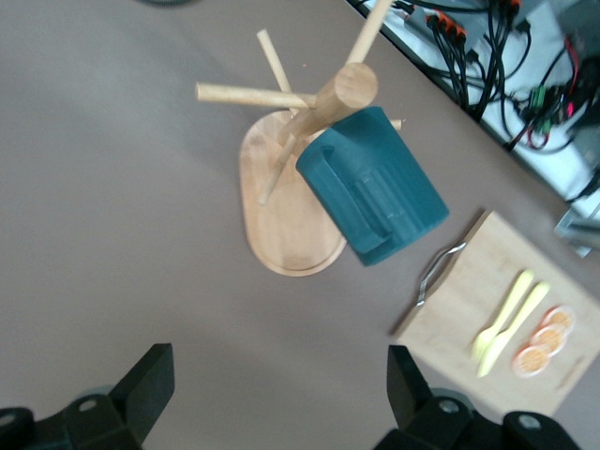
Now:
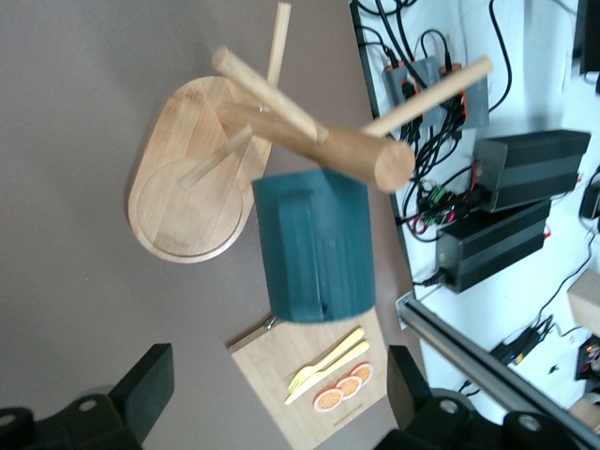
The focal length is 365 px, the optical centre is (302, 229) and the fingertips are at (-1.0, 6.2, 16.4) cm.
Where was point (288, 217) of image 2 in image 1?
[314, 175]
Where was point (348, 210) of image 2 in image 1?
[371, 145]
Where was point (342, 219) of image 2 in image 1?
[368, 155]
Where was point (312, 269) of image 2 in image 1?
[352, 205]
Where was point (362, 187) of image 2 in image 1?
[375, 121]
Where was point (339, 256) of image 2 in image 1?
[380, 185]
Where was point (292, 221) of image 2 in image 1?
[318, 176]
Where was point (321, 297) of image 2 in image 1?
[375, 226]
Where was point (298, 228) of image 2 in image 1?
[325, 179]
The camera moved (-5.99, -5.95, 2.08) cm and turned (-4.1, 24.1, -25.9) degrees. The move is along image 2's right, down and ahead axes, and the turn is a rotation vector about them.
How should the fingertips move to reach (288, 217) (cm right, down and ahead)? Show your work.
In image 1: (314, 175)
Lens distortion: small
Without the rotation = (314, 175) rotated by (4.1, -24.1, 25.9) degrees = (189, 120)
Disparity in x = 189 − 288 = -99 px
Pixels from centre = 189 − 302 = -113 px
Depth = (focal length × move right − pixels from centre × move ahead) / disparity = (365 × (-5.99) − (-113) × 2.08) / (-99) = (-2186.35 − (-235.04)) / (-99) = -1951.31 / (-99) = 19.7 cm
Right of the camera = (x − centre x) × depth / focal length = (288 − 302) × 19.7 / 365 = -0.8 cm
Down from the camera = (y − centre y) × depth / focal length = (217 − 229) × 19.7 / 365 = -0.6 cm
Offset = (right, down, depth) − fingertips = (-0.8, -0.6, 19.7) − (-1.0, 6.2, 16.4) = (0.2, -6.8, 3.3) cm
Would closing now pinch that exact spot? no
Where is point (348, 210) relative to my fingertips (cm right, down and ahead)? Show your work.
In image 1: (371, 145)
Lens distortion: small
Without the rotation = (371, 145) rotated by (4.1, -24.1, 25.9) degrees = (257, 123)
Disparity in x = 257 − 348 = -91 px
Pixels from centre = 257 − 302 = -45 px
Depth = (focal length × move right − pixels from centre × move ahead) / disparity = (365 × (-5.99) − (-45) × 2.08) / (-91) = (-2186.35 − (-93.6)) / (-91) = -2092.75 / (-91) = 23.0 cm
Right of the camera = (x − centre x) × depth / focal length = (348 − 302) × 23.0 / 365 = 2.9 cm
Down from the camera = (y − centre y) × depth / focal length = (210 − 229) × 23.0 / 365 = -1.2 cm
Offset = (right, down, depth) − fingertips = (2.9, -1.2, 23.0) − (-1.0, 6.2, 16.4) = (3.9, -7.4, 6.6) cm
Would closing now pinch that exact spot? no
